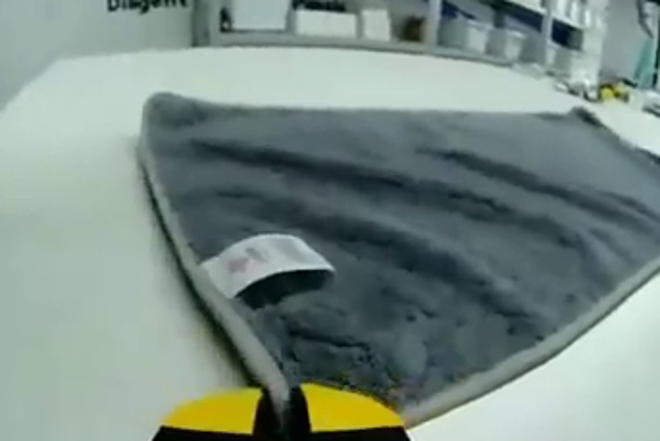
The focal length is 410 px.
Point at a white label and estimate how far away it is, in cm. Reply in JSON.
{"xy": [266, 264], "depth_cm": 16.7}
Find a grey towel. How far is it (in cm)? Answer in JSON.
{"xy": [439, 218], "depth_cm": 23.4}
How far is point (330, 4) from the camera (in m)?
2.785
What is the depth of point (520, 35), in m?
2.943
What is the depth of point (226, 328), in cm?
14.5
